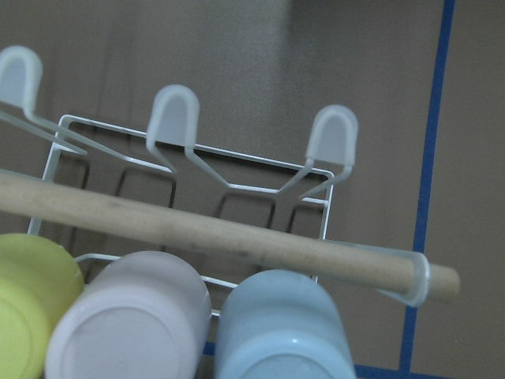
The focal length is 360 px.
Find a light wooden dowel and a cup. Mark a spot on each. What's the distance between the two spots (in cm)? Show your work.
Light wooden dowel: pixel (27, 197), depth: about 12.9 cm
Cup: pixel (41, 276), depth: about 16.7 cm
Difference in the image plane: about 4.1 cm
Depth difference = 16.7 - 12.9 = 3.8 cm
Straight-line distance = sqrt(difference in the image plane^2 + depth difference^2) = sqrt(4.1^2 + 3.8^2) = 5.6 cm
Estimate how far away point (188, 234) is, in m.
0.130
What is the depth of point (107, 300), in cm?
14.0
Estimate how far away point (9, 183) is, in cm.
13.0
